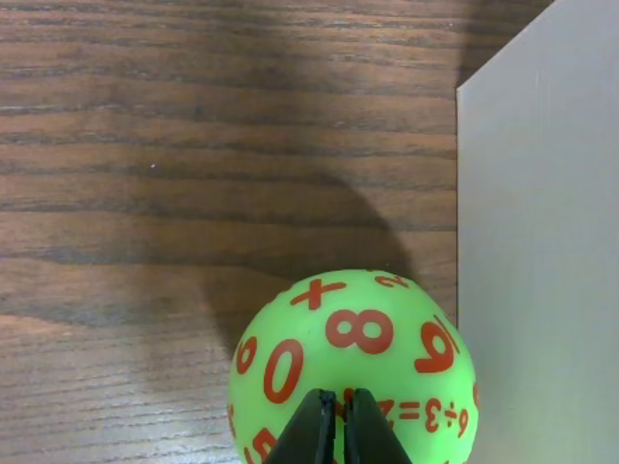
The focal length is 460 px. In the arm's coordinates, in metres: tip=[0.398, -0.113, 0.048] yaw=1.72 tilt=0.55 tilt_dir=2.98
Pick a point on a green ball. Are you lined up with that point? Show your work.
Green ball: pixel (354, 331)
Spot straight below the gripper: (294, 363)
Error right in the picture ≈ 0.006 m
Error up in the picture ≈ 0.016 m
Picture right, in the arm's axes = (cos(yaw), sin(yaw)) = (cos(1.72), sin(1.72)) = (-0.149, 0.989)
Picture up, in the arm's axes = (-sin(yaw), cos(yaw)) = (-0.989, -0.149)
Move = error right × picture right + error up × picture up = 0.006 × (-0.149, 0.989) + 0.016 × (-0.989, -0.149) = (-0.017, 0.004) m
Target = tip + move = (0.398, -0.113) + (-0.017, 0.004) = (0.381, -0.109) m
Length of the move = √((-0.017)² + 0.004²) = 0.017 m
Lined up (within 0.02 m)? 0.017 < 0.02, so yes
